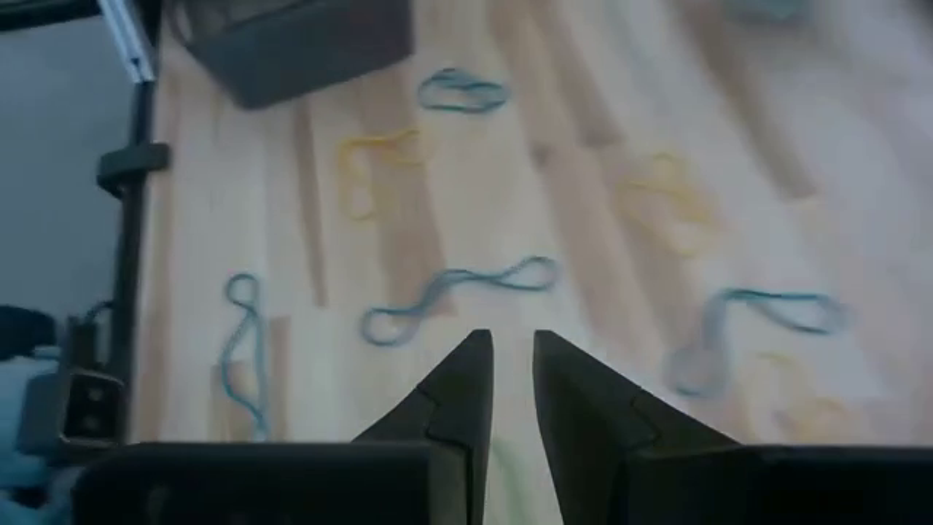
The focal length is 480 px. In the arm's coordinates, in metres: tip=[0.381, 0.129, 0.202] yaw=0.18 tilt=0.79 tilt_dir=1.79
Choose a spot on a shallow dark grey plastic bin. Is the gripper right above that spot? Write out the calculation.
Shallow dark grey plastic bin: pixel (280, 48)
Going straight down, the gripper lands at: (497, 433)
Gap right in the image ≈ -0.167 m
Gap up in the image ≈ 0.287 m
Image right, in the arm's axes = (cos(yaw), sin(yaw)) = (cos(0.18), sin(0.18)) = (0.984, 0.179)
Image up, in the arm's axes = (-sin(yaw), cos(yaw)) = (-0.179, 0.984)
Move = gap right × image right + gap up × image up = -0.167 × (0.984, 0.179) + 0.287 × (-0.179, 0.984) = (-0.216, 0.253) m
New position = tip + move = (0.381, 0.129) + (-0.216, 0.253) = (0.165, 0.382) m
Distance to move = √((-0.216)² + 0.253²) = 0.333 m
Lined up (within 0.02 m)? 0.333 ≥ 0.02, so no
